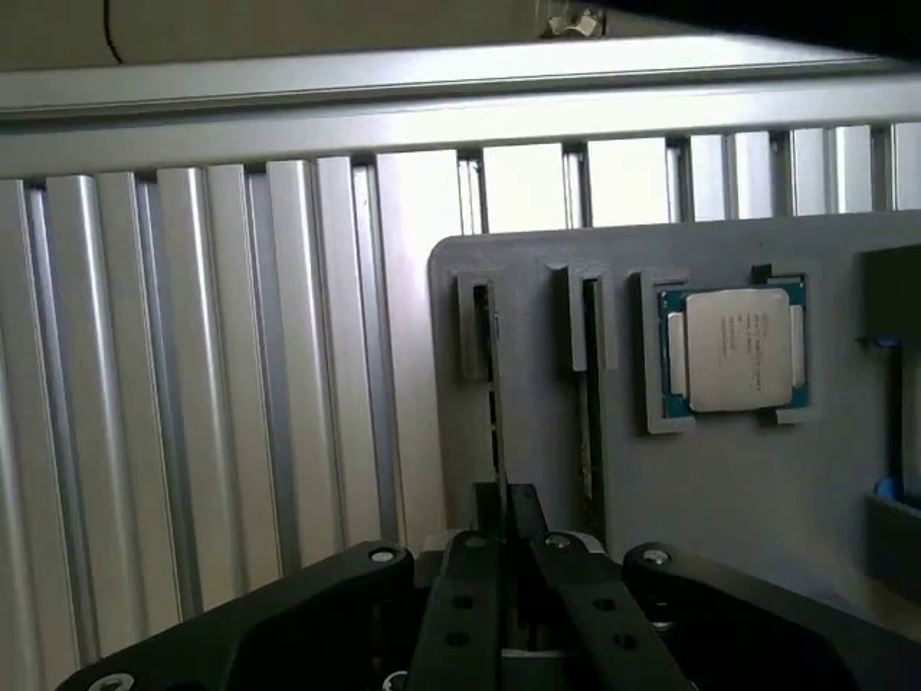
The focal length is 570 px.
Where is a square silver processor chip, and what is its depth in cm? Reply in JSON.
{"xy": [737, 334], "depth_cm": 19.6}
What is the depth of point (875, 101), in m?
0.218
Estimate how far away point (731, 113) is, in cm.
21.5
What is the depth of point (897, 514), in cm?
20.1
